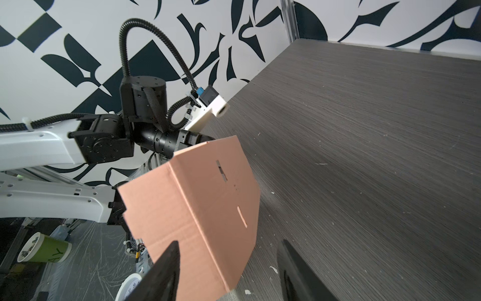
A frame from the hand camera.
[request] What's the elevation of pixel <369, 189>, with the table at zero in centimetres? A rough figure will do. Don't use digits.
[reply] zero centimetres
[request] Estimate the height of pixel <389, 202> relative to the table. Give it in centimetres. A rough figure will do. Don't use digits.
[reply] zero centimetres
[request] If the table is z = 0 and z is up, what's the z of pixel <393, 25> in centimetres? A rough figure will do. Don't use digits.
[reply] three centimetres
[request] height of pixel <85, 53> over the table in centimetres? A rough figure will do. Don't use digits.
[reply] thirty-six centimetres
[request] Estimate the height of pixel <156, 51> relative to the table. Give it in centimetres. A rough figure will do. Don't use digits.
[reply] twenty-five centimetres
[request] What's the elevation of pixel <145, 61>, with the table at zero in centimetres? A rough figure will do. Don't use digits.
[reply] twenty-six centimetres
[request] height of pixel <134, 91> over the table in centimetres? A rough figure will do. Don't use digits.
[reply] twenty-nine centimetres
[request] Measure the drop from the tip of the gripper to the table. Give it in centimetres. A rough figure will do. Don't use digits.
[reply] twenty-five centimetres
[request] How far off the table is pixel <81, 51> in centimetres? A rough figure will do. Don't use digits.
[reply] thirty-seven centimetres
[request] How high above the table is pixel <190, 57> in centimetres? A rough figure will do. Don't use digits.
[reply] eighteen centimetres
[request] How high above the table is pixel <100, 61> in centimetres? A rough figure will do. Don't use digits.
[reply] thirty-three centimetres
